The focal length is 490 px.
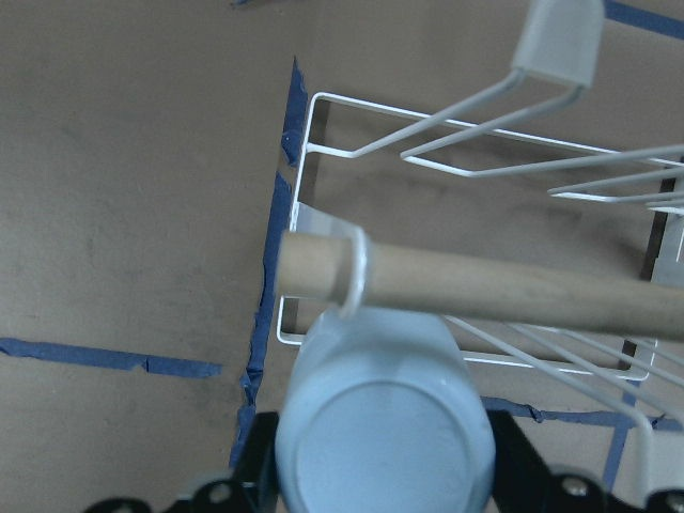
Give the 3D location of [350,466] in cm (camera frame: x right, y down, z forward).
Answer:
(0.0, 5.4, 12.5)

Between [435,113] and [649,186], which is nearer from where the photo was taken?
[435,113]

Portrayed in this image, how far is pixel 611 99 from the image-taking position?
0.29m

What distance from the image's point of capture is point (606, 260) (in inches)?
11.78

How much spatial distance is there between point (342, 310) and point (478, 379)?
22.0 centimetres

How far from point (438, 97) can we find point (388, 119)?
0.03 m

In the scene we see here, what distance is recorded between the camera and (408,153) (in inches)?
10.65

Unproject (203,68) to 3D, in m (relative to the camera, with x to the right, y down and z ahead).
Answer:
(-0.074, -0.094, 0.252)

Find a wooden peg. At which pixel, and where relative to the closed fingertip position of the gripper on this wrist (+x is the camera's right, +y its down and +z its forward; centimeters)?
[481,289], offset (1.7, -5.3, -5.6)

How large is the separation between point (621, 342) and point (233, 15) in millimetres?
296

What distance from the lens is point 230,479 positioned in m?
0.11

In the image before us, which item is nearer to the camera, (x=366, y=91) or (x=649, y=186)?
(x=366, y=91)

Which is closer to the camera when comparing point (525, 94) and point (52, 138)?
point (52, 138)

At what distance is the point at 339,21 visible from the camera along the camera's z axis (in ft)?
0.85

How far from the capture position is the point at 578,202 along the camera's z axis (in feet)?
0.96

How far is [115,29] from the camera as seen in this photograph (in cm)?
24.4

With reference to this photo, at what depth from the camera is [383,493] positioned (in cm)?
12.5

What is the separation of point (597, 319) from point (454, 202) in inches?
6.96
